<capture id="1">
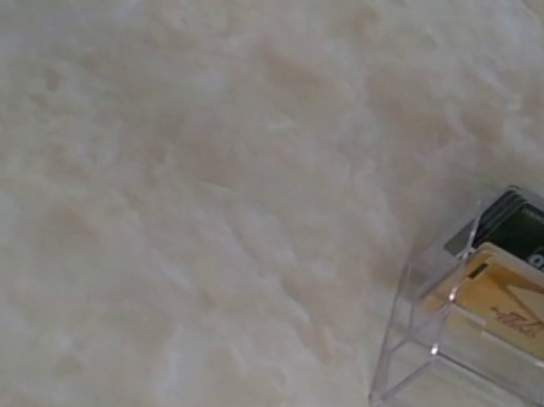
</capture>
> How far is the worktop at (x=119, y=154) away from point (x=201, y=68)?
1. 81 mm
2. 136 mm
1. 81 mm
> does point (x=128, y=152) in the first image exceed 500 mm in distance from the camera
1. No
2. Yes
1. No
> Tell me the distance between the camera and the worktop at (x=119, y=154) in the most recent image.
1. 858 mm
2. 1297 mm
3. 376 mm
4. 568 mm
3. 376 mm
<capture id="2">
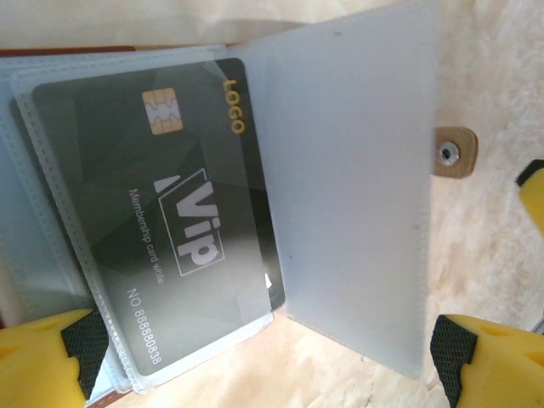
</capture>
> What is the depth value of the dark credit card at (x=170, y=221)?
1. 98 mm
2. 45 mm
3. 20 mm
1. 98 mm
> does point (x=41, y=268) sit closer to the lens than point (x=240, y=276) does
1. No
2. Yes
2. Yes
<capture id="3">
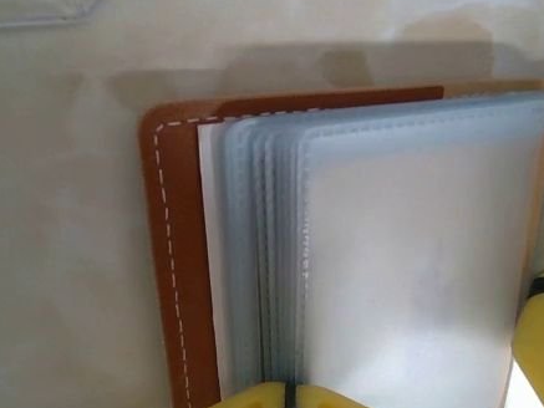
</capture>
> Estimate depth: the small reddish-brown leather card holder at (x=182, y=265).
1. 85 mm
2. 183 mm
1. 85 mm
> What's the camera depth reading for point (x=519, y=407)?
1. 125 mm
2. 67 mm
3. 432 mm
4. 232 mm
1. 125 mm
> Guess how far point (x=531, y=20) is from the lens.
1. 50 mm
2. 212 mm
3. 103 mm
3. 103 mm
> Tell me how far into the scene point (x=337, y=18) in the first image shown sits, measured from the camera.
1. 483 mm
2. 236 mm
1. 483 mm
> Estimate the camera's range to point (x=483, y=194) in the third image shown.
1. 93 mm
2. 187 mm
1. 93 mm
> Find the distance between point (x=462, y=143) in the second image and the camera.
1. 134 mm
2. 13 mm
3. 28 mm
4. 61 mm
1. 134 mm
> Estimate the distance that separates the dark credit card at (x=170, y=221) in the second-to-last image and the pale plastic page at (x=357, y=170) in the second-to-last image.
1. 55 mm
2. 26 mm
1. 55 mm
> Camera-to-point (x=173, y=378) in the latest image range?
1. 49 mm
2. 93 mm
2. 93 mm
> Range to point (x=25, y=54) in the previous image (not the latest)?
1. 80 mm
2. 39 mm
1. 80 mm
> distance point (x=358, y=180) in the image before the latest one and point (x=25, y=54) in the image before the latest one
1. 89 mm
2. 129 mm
1. 89 mm
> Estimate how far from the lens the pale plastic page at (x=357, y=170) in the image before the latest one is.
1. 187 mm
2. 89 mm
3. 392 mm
2. 89 mm
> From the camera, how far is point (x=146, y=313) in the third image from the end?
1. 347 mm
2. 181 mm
1. 347 mm
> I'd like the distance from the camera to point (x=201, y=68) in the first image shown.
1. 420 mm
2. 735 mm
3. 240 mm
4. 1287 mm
1. 420 mm
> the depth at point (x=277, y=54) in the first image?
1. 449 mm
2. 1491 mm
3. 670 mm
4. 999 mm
1. 449 mm
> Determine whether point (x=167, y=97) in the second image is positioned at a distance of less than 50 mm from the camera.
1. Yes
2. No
2. No
